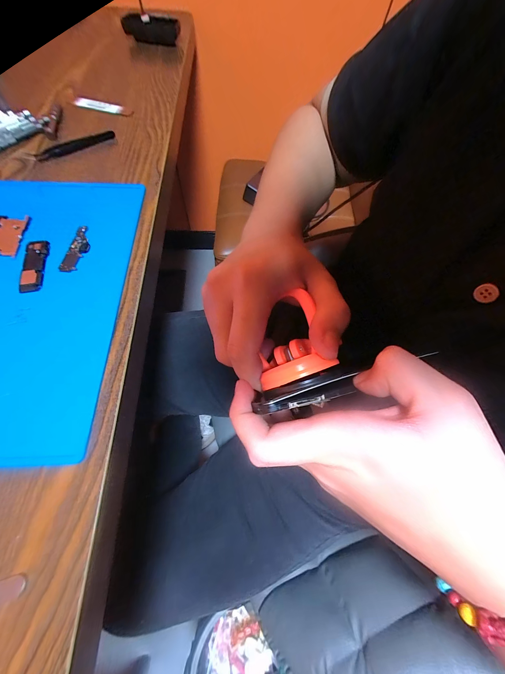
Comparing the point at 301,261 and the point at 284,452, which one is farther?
the point at 301,261

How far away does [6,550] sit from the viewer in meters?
0.170

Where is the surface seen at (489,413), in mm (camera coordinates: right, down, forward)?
(143, 46, 149)

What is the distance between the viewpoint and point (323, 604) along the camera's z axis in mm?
362

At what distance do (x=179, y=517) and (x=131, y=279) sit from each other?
37.3cm

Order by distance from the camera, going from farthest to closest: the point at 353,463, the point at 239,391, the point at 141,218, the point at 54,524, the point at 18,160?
the point at 18,160, the point at 141,218, the point at 54,524, the point at 239,391, the point at 353,463

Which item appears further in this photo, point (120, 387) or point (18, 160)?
point (18, 160)

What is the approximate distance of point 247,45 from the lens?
19.81 inches

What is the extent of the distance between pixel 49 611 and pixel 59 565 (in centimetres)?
2.2

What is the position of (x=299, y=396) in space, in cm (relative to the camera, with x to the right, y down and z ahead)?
(2.7, 3.4, 14.1)

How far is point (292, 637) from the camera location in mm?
351

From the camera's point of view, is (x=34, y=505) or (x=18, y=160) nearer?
(x=34, y=505)

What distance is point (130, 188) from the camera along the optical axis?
322 millimetres

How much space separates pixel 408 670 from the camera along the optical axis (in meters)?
0.290

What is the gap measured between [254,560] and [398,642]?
0.636 feet

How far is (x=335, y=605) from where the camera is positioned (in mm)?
357

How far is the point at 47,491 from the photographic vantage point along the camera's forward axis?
7.24 inches

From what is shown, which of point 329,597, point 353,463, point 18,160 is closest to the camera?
point 353,463

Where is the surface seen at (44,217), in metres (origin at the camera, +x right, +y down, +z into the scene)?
(-0.245, -0.140, 0.292)

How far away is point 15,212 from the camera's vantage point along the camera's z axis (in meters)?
0.293

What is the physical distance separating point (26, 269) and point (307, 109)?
1.187 feet

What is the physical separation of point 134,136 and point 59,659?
543 mm

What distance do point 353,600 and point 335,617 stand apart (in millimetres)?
32
